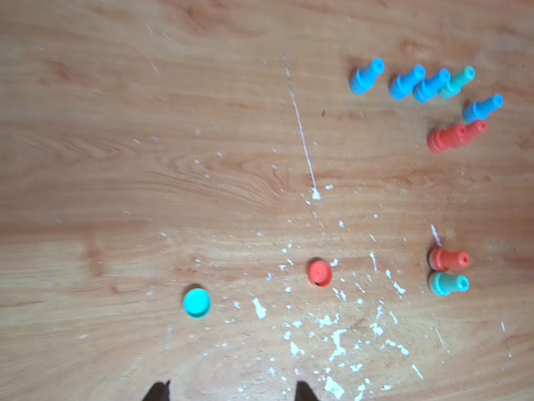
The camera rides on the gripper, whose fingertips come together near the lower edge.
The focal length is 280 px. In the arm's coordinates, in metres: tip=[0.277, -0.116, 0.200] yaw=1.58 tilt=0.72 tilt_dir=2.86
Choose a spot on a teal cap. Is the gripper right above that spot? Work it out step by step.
Teal cap: at (197, 303)
Where the gripper would land: (180, 334)
Error right in the picture ~ 0.014 m
Error up in the picture ~ 0.027 m
Picture right, in the arm's axes = (cos(yaw), sin(yaw)) = (cos(1.58), sin(1.58)) = (-0.009, 1.000)
Picture up, in the arm's axes = (-sin(yaw), cos(yaw)) = (-1.000, -0.009)
Move = error right * picture right + error up * picture up = 0.014 * (-0.009, 1.000) + 0.027 * (-1.000, -0.009) = (-0.027, 0.014) m
Target = tip + move = (0.277, -0.116) + (-0.027, 0.014) = (0.250, -0.102) m
Distance to move = sqrt((-0.027)**2 + 0.014**2) = 0.030 m
Lined up (within 0.02 m)? 0.030 >= 0.02, so no
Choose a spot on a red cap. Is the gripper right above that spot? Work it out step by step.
Red cap: at (319, 273)
Where the gripper would land: (180, 334)
Error right in the picture ~ 0.149 m
Error up in the picture ~ 0.058 m
Picture right, in the arm's axes = (cos(yaw), sin(yaw)) = (cos(1.58), sin(1.58)) = (-0.009, 1.000)
Picture up, in the arm's axes = (-sin(yaw), cos(yaw)) = (-1.000, -0.009)
Move = error right * picture right + error up * picture up = 0.149 * (-0.009, 1.000) + 0.058 * (-1.000, -0.009) = (-0.059, 0.148) m
Target = tip + move = (0.277, -0.116) + (-0.059, 0.148) = (0.218, 0.032) m
Distance to move = sqrt((-0.059)**2 + 0.148**2) = 0.159 m
Lined up (within 0.02 m)? 0.159 >= 0.02, so no
